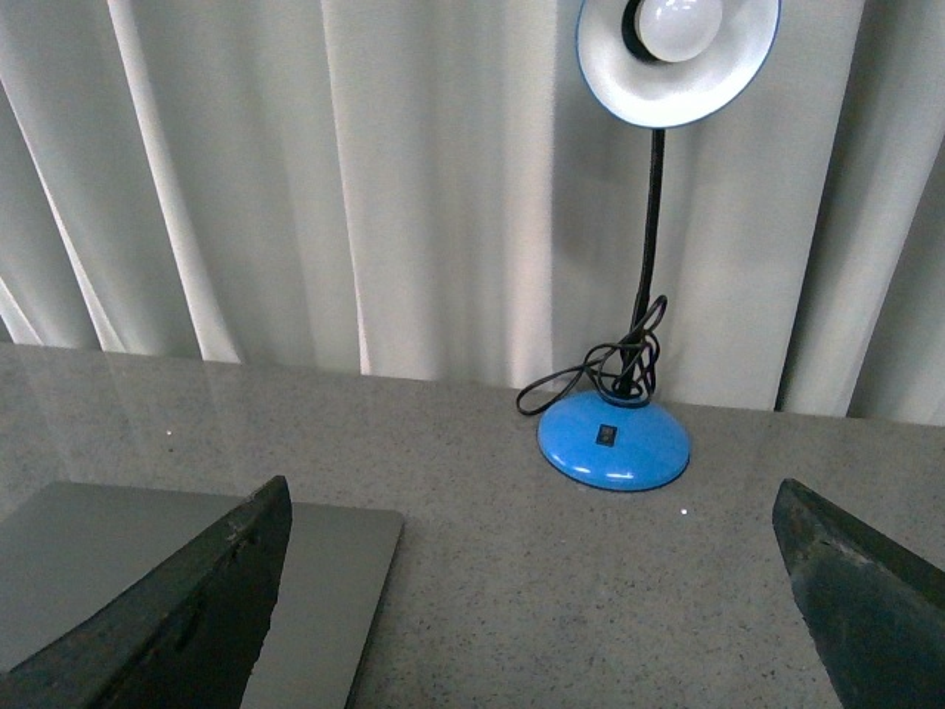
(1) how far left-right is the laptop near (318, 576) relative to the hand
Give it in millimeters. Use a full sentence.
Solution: The side offset from the fingertips to the laptop near (318, 576) works out to 117 mm left.
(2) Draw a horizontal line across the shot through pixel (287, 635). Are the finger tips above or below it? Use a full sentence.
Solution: The finger tips appear above pixel (287, 635) in the shot.
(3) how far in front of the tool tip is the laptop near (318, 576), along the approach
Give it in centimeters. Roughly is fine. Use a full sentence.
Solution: The remaining forward travel before the fingers are even with the laptop near (318, 576) is 20 cm.
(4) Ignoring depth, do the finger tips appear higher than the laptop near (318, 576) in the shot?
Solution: Yes.
